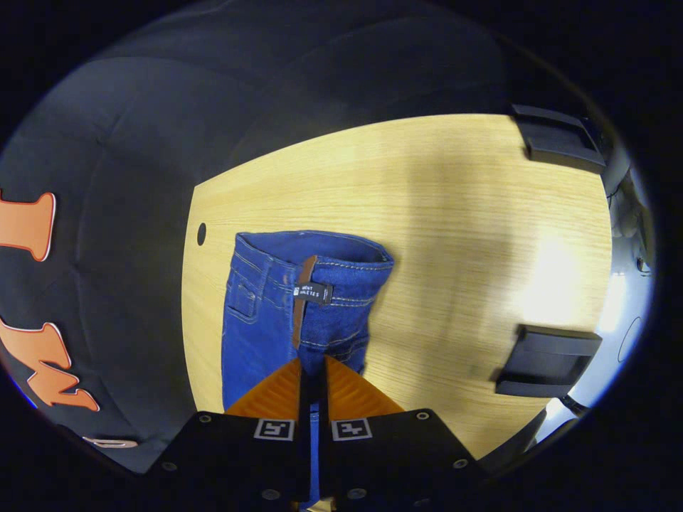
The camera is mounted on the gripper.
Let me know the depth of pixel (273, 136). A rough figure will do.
Depth: 0.60 metres.
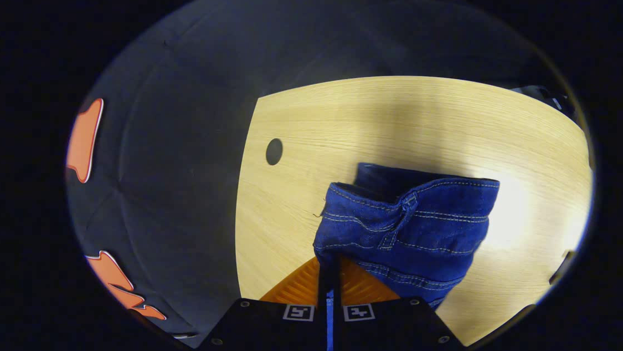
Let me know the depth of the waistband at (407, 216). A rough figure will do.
Depth: 0.13 metres.
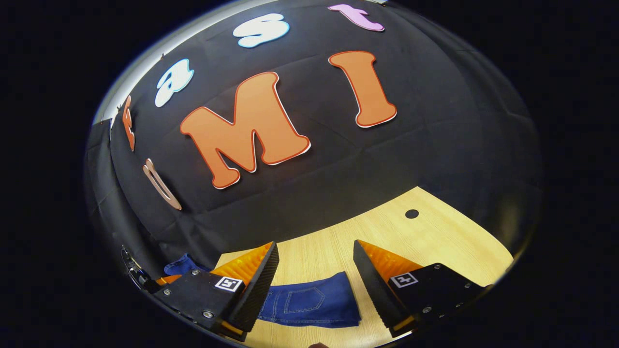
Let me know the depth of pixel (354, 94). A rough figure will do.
Depth: 0.39 metres.
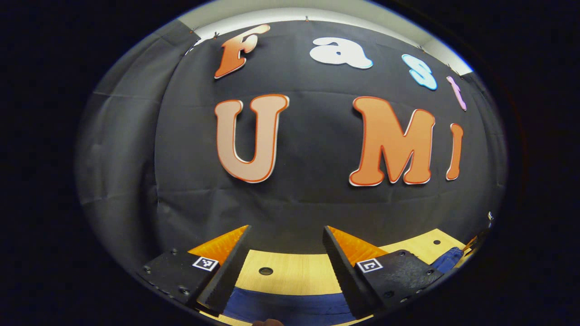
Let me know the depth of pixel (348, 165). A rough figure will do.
Depth: 0.39 metres.
